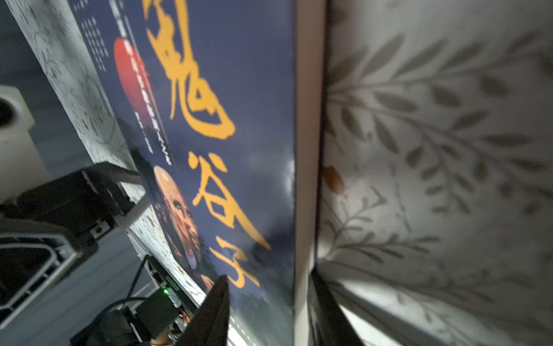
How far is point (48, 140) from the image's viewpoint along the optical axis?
0.407m

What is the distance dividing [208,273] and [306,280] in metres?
0.095

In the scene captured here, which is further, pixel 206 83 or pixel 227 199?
pixel 227 199

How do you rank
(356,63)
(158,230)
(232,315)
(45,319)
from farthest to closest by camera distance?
(45,319), (158,230), (232,315), (356,63)

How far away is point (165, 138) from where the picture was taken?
102mm

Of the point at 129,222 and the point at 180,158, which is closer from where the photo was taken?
the point at 180,158

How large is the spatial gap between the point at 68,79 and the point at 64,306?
22.64 inches

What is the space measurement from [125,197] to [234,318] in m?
0.145

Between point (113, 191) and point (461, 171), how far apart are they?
0.240 m

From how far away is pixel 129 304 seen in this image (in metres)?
0.379

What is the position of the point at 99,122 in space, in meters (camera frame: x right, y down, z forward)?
(-0.203, -0.054, 0.235)

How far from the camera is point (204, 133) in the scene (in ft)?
0.249

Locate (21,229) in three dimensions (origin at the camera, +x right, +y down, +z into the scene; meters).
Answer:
(-0.160, 0.033, 0.130)

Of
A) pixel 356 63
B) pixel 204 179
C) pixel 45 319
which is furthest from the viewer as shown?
pixel 45 319

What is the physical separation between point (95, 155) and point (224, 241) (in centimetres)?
38.1

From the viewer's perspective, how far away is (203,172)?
91 millimetres

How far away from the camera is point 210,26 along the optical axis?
0.052 meters

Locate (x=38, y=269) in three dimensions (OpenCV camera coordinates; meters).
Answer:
(-0.154, 0.058, 0.134)

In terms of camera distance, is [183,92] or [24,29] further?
[24,29]

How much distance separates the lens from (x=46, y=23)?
0.657 feet

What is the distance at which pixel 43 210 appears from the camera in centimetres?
15.8

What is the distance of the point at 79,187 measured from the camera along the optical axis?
0.604ft

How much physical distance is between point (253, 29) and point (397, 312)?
3.56 inches
